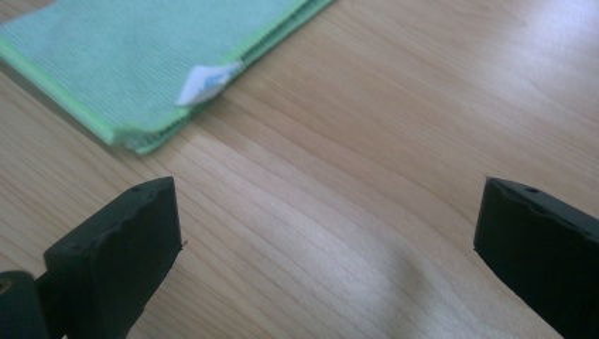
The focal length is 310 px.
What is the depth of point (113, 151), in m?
0.142
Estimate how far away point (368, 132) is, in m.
0.152
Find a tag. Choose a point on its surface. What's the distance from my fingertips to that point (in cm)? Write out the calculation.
Where the fingertips would meet: pixel (323, 187), depth ≈ 11.2 cm
Tag: pixel (206, 81), depth ≈ 14.3 cm
Forward = object depth − fingertip depth = 14.3 − 11.2 = 3.1 cm
Right of the fingertips ≈ -5.2 cm
Down from the fingertips ≈ -4.8 cm
Straight-line distance = √(forward² + right² + down²) = √(3.1² + (-5.2)² + (-4.8)²) = 7.7 cm
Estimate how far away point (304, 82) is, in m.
0.166
